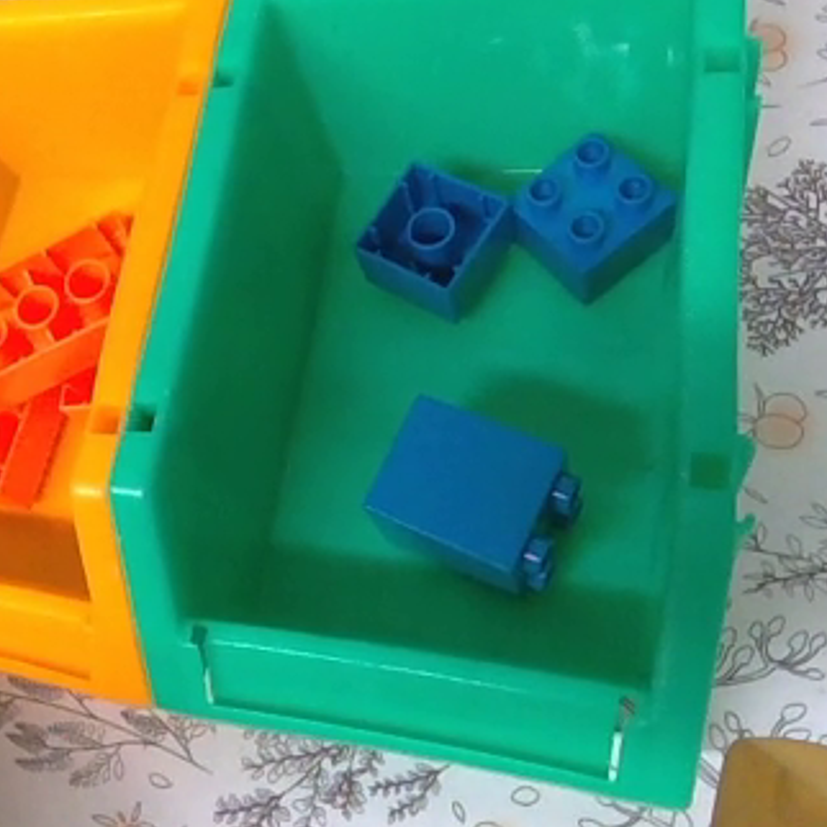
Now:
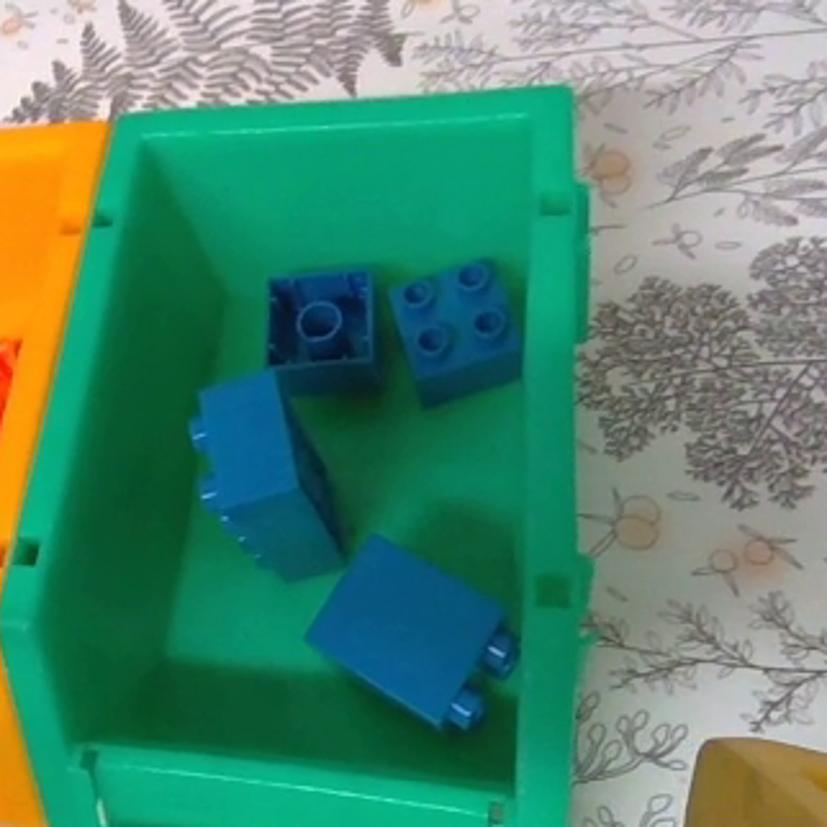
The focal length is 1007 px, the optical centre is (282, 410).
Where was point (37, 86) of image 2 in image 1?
out of view
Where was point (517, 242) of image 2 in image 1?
[673, 108]
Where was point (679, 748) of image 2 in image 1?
[817, 657]
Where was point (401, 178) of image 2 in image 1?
[544, 40]
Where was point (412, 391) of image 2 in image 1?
[538, 278]
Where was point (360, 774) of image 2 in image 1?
[481, 662]
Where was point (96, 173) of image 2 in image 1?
[216, 31]
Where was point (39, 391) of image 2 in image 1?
[155, 256]
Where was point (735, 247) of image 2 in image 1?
out of view
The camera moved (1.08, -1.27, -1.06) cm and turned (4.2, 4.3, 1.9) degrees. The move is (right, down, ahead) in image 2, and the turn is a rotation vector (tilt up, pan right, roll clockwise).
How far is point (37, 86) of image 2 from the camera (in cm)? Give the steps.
In image 1: out of view, so can't triangulate
Depth by eye ≈ 40.1 cm
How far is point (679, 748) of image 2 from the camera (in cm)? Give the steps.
In image 1: (817, 657)
Lens distortion: small
With the camera's turn undone = (817, 657) rotated by (-4.2, -4.3, -1.9) degrees = (742, 710)
Parallax in x = 742 − 679 = 63 px
Pixels from centre = 742 − 282 = 460 px
Depth = (focal length × move right − pixels from centre × move ahead) ÷ parallax = (1007 × 1.08 − 460 × (-1.06)) ÷ 63 = (1087.56 − (-487.6)) ÷ 63 = 1575.16 ÷ 63 = 25.0 cm
